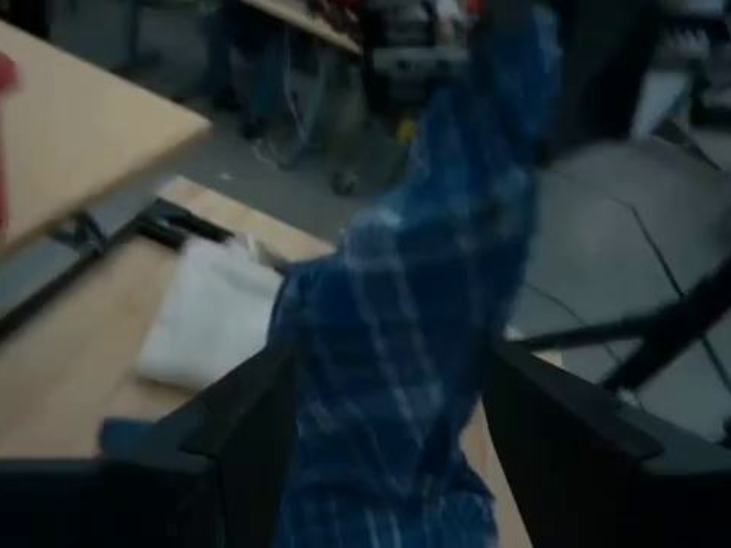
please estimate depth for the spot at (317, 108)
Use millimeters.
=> About 2813 mm from the camera.
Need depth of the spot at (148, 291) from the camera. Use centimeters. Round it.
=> Roughly 63 cm from the viewpoint.
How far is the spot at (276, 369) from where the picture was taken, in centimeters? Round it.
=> 9 cm.
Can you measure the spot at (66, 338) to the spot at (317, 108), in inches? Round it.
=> Roughly 98 in.
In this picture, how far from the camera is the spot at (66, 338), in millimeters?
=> Maybe 535 mm.
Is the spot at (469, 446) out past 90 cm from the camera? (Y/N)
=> N
